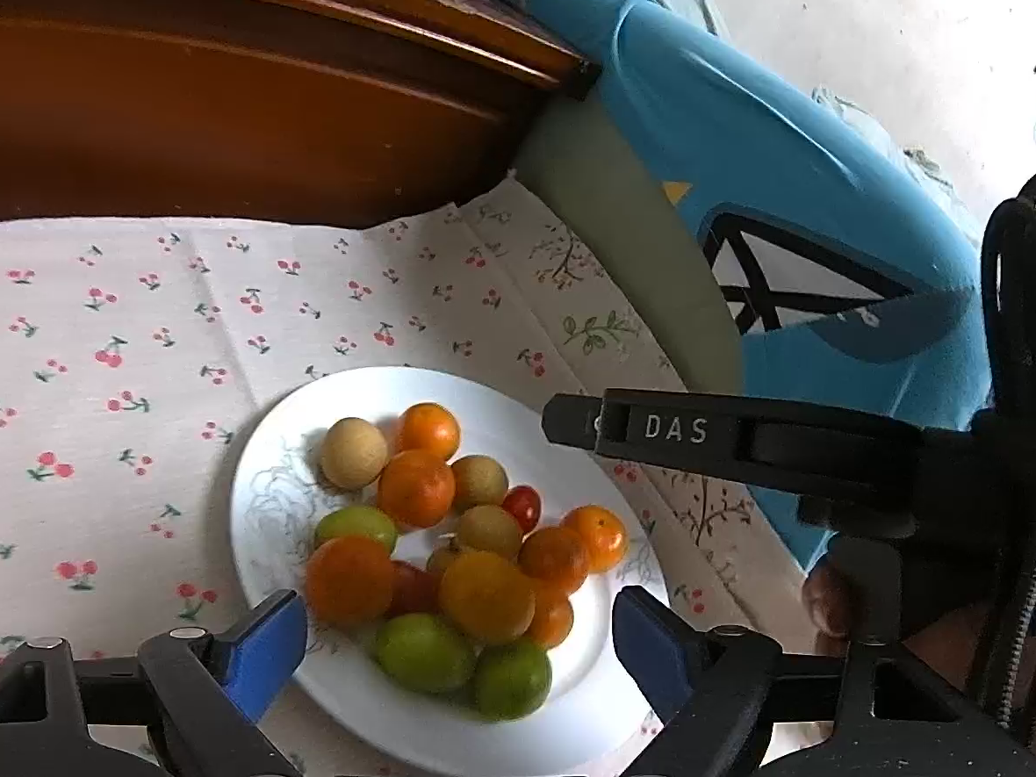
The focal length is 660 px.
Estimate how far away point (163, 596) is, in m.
0.207
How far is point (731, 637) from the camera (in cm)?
10.1
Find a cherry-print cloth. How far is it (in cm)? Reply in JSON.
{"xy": [0, 420], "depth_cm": 21.0}
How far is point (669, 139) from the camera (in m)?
0.320
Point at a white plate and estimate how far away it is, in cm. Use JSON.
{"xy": [594, 705], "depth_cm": 24.7}
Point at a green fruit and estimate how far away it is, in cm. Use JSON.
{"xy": [419, 650], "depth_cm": 21.2}
